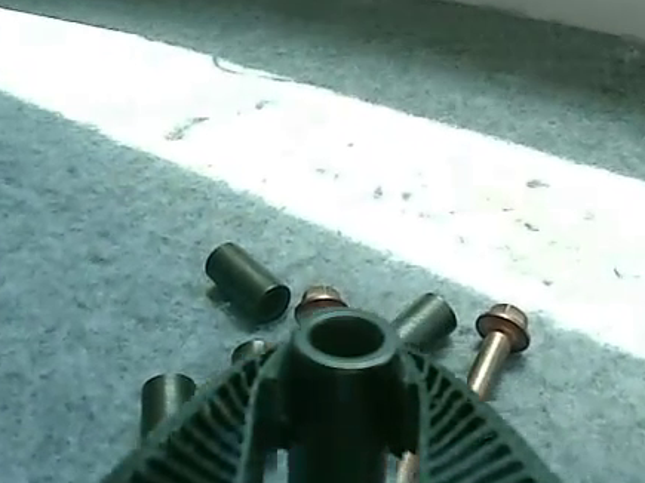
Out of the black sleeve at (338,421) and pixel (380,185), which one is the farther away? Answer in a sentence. From the camera's viewpoint, the farther of the black sleeve at (338,421) and pixel (380,185) is pixel (380,185).
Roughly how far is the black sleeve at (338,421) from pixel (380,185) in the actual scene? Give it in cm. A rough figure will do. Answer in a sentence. Measured in 3D, the distance from the black sleeve at (338,421) to pixel (380,185) is 22 cm.
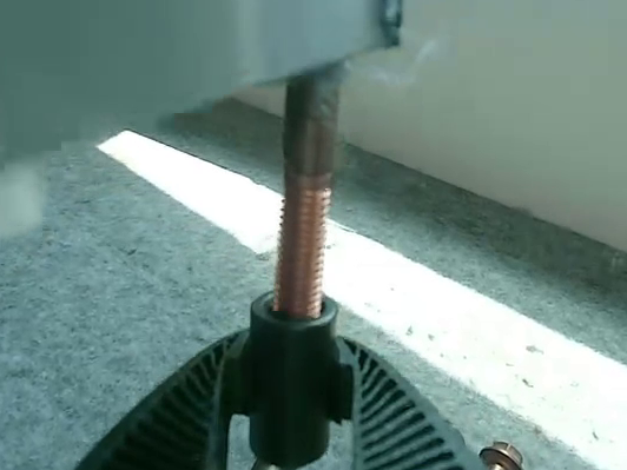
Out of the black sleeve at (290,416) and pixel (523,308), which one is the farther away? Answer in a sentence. From the camera's viewpoint, the farther of the black sleeve at (290,416) and pixel (523,308) is pixel (523,308).
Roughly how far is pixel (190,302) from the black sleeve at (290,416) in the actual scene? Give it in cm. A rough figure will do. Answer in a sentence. Measured in 3D, the distance from pixel (190,302) to the black sleeve at (290,416) is 23 cm.
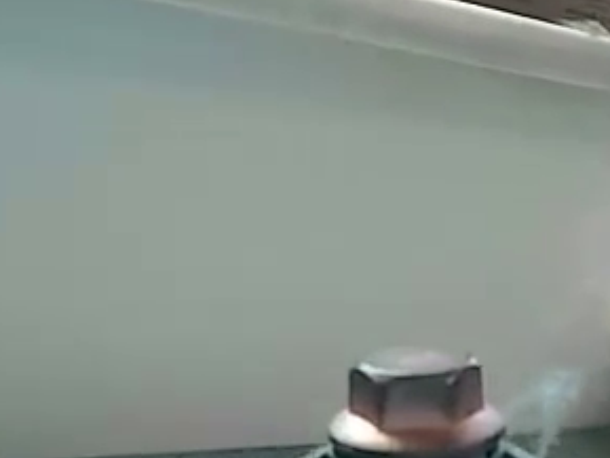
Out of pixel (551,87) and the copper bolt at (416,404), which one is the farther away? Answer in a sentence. From the camera's viewpoint, the farther of pixel (551,87) and the copper bolt at (416,404) is pixel (551,87).
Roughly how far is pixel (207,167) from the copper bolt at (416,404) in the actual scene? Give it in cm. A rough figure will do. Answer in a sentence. Measured in 3D, the distance from pixel (207,167) to the copper bolt at (416,404) is 40 cm.
